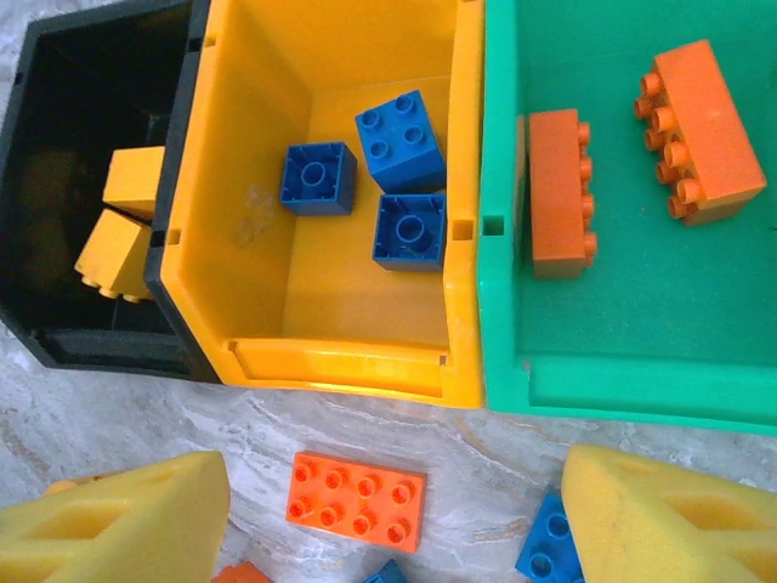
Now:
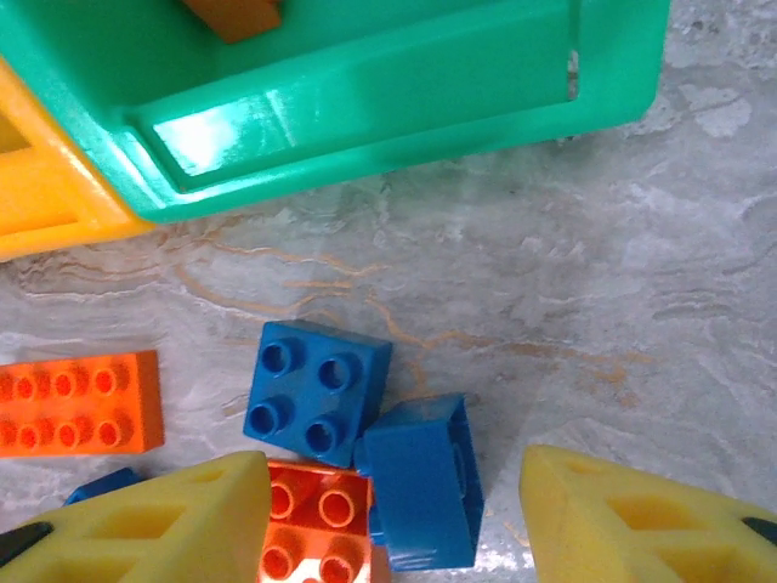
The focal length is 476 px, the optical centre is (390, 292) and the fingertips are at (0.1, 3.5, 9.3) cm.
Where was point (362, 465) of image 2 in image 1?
out of view
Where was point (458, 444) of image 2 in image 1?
out of view
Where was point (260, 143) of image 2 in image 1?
[595, 391]
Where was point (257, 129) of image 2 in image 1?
[601, 385]
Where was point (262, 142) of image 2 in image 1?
[597, 391]
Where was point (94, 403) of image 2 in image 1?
[387, 507]
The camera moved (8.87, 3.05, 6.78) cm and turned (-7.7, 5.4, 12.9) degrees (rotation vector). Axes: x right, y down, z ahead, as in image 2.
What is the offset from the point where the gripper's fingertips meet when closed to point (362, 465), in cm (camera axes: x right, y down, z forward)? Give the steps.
Same point in image 1: out of view, so can't triangulate
Depth ≈ 10.8 cm
Right of the camera = (x - centre x) · depth / focal length = (362 - 390) · 10.8 / 476 = -0.6 cm
Down from the camera = (y - centre y) · depth / focal length = (465 - 292) · 10.8 / 476 = 3.9 cm
Offset = (right, down, depth) - fingertips = (-0.6, 3.9, 10.8) - (0.1, 3.5, 9.3) = (-0.7, 0.4, 1.5) cm
Is that point where the fingertips would close? maybe
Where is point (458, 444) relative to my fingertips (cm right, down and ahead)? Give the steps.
Same point in image 1: out of view, so can't triangulate
Depth ≈ 11.0 cm
Right of the camera = (x - centre x) · depth / focal length = (458 - 390) · 11.0 / 476 = 1.6 cm
Down from the camera = (y - centre y) · depth / focal length = (444 - 292) · 11.0 / 476 = 3.5 cm
Offset = (right, down, depth) - fingertips = (1.6, 3.5, 11.0) - (0.1, 3.5, 9.3) = (1.5, 0.0, 1.7) cm
Is that point where the fingertips would close? no
